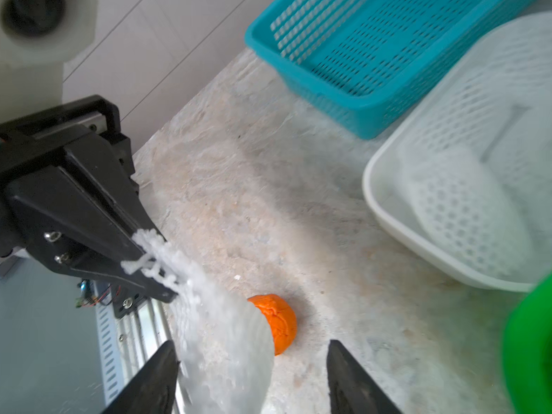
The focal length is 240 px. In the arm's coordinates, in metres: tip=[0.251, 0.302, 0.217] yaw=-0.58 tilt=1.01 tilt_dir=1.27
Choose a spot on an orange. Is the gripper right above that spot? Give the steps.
Orange: pixel (280, 316)
Going straight down, the gripper lands at: (262, 351)
Error right in the image ≈ -0.032 m (as if seen from straight overhead; perspective puts the point's pixel right of the landing spot)
Error up in the image ≈ 0.030 m
Image right, in the arm's axes = (cos(yaw), sin(yaw)) = (cos(-0.58), sin(-0.58)) = (0.836, -0.548)
Image up, in the arm's axes = (-sin(yaw), cos(yaw)) = (0.548, 0.836)
Move = error right × image right + error up × image up = -0.032 × (0.836, -0.548) + 0.030 × (0.548, 0.836) = (-0.010, 0.043) m
Goal = tip + move = (0.251, 0.302) + (-0.010, 0.043) = (0.241, 0.345) m
Length of the move = √((-0.010)² + 0.043²) = 0.044 m
Lined up (within 0.02 m)? 0.044 ≥ 0.02, so no
